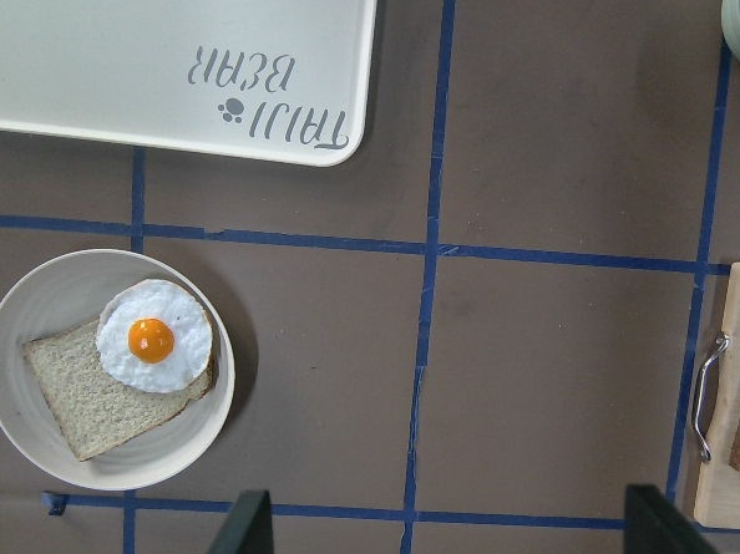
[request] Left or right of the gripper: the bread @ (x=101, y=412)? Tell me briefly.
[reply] I'm going with left.
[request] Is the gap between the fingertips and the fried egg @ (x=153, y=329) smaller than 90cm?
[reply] Yes.
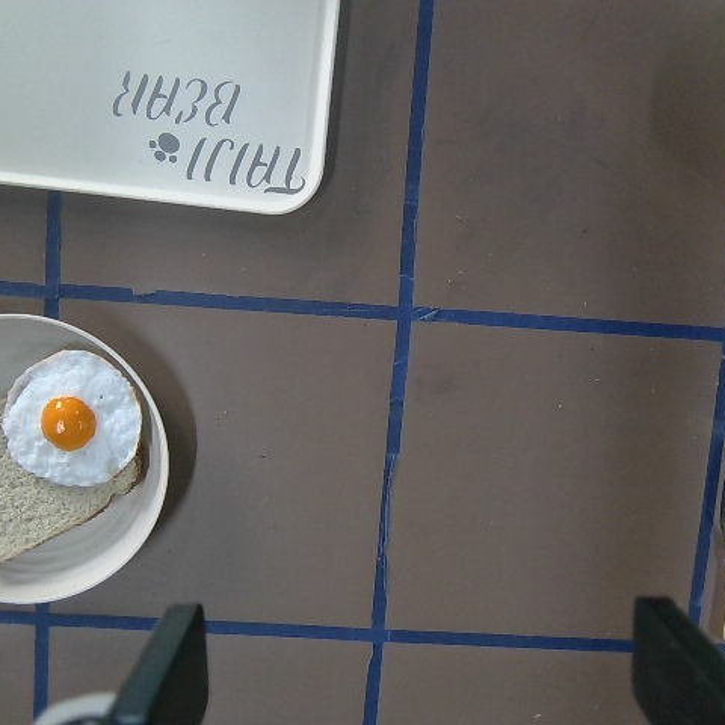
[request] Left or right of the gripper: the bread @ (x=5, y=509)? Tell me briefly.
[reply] I'm going with left.
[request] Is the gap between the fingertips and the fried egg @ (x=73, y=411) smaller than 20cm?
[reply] No.
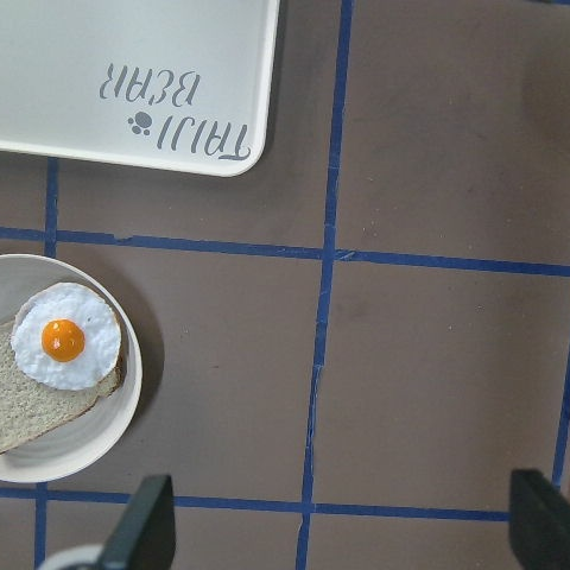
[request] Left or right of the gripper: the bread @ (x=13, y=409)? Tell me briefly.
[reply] I'm going with left.
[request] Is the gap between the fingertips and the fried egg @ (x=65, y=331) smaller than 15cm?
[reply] No.
